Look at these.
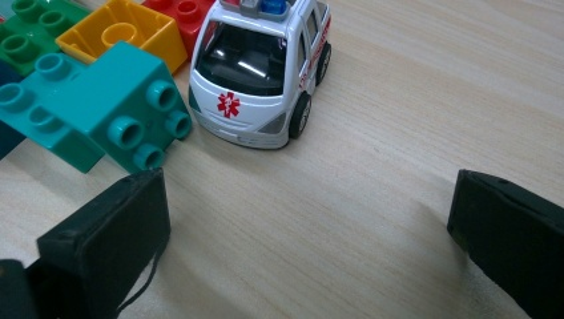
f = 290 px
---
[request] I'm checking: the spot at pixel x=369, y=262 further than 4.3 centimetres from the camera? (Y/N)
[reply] Y
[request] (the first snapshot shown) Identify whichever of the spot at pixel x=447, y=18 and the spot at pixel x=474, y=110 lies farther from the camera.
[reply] spot at pixel x=447, y=18
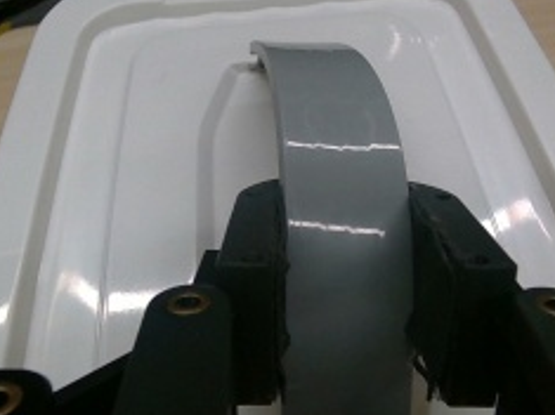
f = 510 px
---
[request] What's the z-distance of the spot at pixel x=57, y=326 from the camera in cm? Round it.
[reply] 22
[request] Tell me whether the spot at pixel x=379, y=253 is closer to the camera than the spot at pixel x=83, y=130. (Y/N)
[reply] Y
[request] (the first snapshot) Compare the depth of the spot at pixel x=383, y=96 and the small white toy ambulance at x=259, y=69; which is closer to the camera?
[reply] small white toy ambulance at x=259, y=69
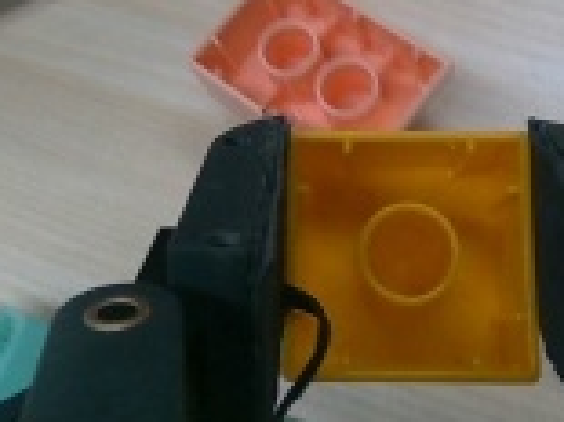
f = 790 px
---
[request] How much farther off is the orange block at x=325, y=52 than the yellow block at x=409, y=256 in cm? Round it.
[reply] 7
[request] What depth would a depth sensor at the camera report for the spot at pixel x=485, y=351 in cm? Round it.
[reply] 10
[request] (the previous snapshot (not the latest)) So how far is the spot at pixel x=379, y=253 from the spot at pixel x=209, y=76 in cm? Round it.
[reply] 21
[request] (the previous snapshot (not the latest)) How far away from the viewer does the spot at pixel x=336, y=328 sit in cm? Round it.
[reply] 10
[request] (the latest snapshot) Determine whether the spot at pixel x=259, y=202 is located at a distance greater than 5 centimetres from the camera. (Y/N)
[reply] Y
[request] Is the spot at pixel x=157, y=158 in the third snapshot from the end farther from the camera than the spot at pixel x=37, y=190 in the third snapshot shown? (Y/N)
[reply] N
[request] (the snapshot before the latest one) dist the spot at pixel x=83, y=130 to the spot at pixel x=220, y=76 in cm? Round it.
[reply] 8
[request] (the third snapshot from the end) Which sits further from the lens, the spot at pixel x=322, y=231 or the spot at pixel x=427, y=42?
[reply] spot at pixel x=427, y=42
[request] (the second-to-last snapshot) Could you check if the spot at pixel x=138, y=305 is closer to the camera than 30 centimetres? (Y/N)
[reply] Y
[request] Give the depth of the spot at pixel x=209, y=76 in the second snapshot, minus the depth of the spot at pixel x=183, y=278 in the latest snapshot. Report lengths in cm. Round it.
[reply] 21
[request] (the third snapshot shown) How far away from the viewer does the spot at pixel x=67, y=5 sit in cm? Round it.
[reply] 21
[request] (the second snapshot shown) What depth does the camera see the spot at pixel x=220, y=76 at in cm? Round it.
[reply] 29
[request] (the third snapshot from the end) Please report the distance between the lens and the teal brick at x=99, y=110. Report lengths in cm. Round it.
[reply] 8
